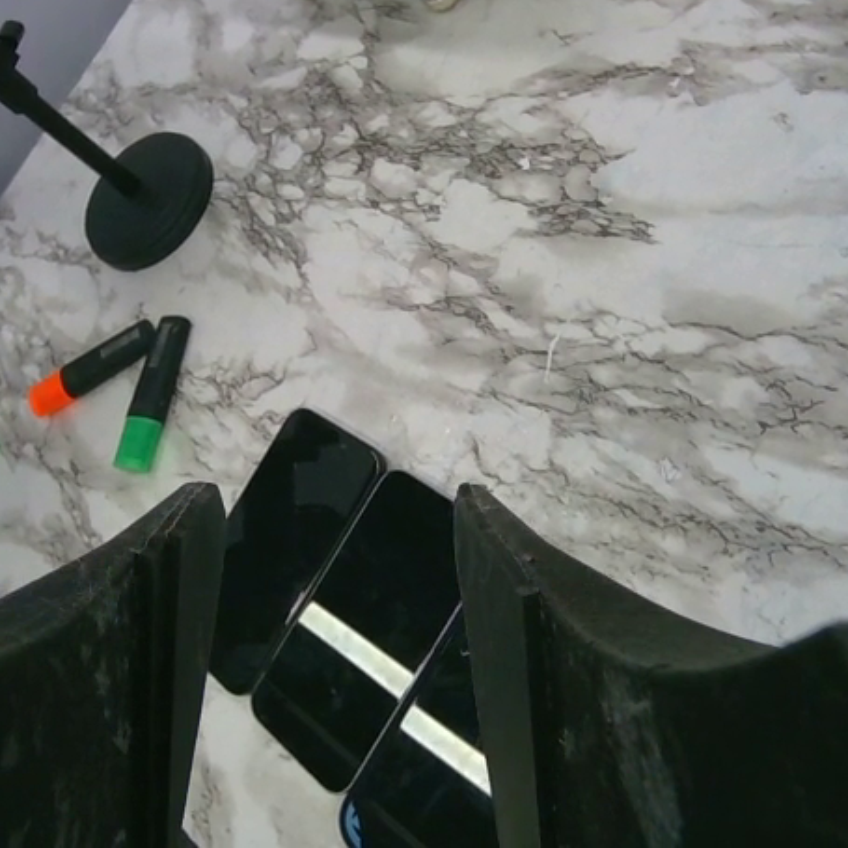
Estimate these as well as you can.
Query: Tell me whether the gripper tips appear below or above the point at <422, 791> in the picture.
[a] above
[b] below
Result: a
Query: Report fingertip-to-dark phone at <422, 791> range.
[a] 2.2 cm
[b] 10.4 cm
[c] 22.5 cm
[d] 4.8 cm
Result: c
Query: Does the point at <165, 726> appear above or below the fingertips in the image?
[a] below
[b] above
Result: a
